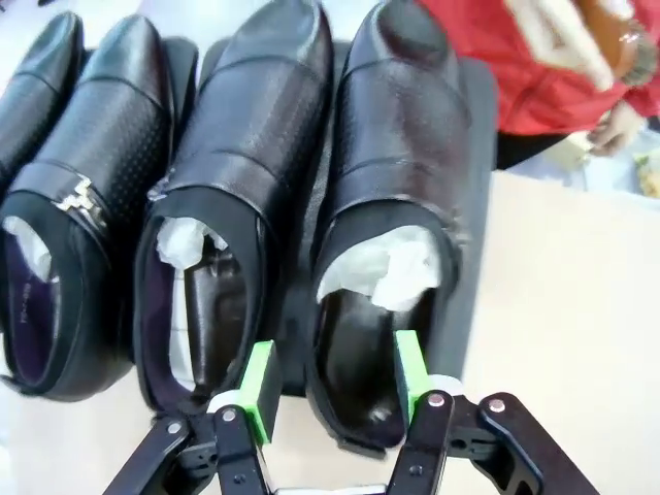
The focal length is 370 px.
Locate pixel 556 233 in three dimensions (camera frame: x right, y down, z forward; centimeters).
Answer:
(22.9, -2.0, 33.4)

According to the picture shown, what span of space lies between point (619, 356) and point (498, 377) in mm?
158

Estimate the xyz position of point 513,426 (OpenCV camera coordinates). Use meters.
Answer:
(0.045, 0.043, 0.078)

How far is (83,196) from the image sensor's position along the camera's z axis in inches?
6.61

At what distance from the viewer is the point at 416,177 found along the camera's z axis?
0.524ft

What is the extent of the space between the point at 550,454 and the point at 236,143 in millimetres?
170

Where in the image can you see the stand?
(475, 123)

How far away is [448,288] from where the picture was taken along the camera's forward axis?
0.16 m

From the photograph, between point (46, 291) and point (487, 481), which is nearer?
point (46, 291)

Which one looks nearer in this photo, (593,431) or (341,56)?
(341,56)

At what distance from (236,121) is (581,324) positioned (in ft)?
1.18

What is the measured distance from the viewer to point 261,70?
190mm

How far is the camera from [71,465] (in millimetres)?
286

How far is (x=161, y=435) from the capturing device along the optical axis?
82mm

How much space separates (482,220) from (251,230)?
0.533 ft

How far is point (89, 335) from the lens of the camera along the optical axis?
17.8cm

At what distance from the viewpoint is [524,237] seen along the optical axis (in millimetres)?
333

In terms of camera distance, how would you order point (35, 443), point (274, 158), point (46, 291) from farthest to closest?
point (35, 443)
point (46, 291)
point (274, 158)
